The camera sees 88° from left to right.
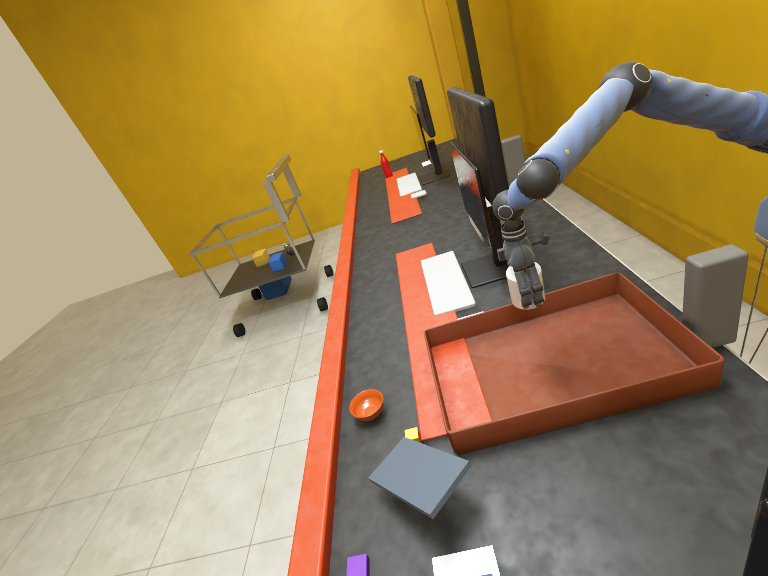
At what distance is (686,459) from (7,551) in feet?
12.492

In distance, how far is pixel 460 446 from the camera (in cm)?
109.2

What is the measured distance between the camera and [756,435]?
2.994 ft

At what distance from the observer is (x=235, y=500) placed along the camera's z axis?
233.8 cm

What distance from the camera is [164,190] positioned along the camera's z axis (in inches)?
218.94

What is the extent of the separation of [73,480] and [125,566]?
117.7 cm

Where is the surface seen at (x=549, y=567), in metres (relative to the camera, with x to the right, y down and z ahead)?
(0.346, 0.585, 0.832)

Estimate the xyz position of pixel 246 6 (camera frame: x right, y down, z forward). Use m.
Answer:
(-1.572, -3.218, 4.545)

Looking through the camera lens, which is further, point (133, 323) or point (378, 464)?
point (133, 323)

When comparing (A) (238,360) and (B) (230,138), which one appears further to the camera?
(B) (230,138)

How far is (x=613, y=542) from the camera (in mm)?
832

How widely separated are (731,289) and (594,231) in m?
2.676

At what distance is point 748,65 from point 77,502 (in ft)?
15.529

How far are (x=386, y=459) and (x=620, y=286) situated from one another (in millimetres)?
1005

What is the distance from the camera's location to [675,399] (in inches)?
41.09

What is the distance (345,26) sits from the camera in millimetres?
4671

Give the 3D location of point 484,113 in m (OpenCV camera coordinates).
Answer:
(0.313, -0.544, 1.240)

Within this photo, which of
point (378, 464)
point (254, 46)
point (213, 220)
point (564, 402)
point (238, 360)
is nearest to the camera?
point (564, 402)

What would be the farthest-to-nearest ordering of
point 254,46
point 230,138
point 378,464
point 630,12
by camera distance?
point 230,138 → point 254,46 → point 630,12 → point 378,464

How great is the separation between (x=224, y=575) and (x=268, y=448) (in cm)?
72.9

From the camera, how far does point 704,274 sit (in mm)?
1008

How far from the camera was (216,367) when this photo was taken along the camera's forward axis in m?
3.655

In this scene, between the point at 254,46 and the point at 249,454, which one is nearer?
the point at 249,454
